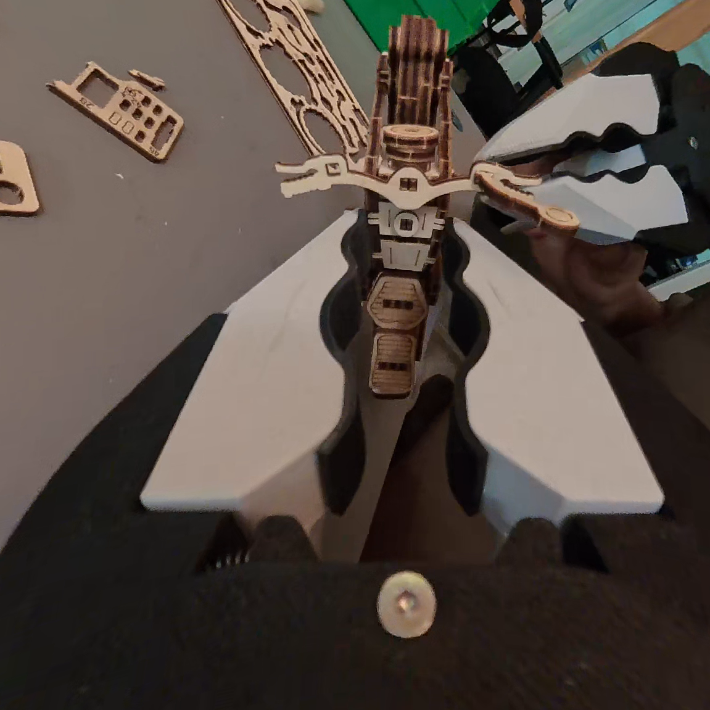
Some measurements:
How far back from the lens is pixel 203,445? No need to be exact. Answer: 0.08 metres
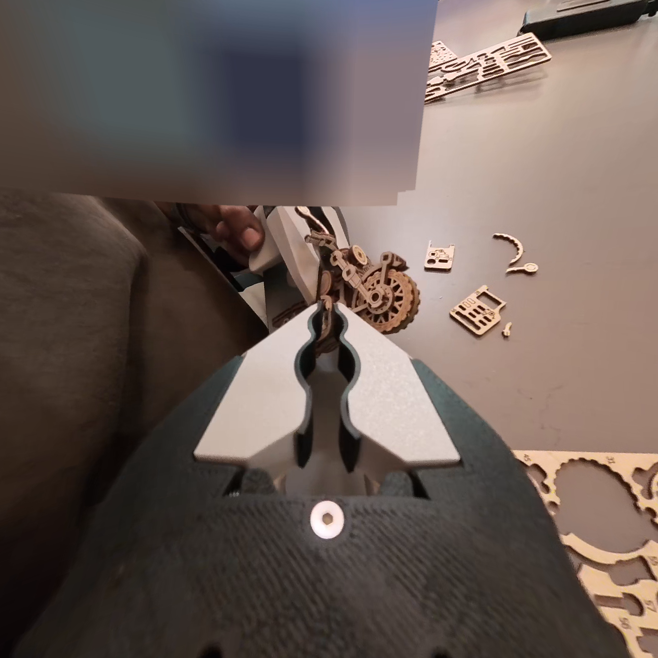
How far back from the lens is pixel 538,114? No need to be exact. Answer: 0.31 metres
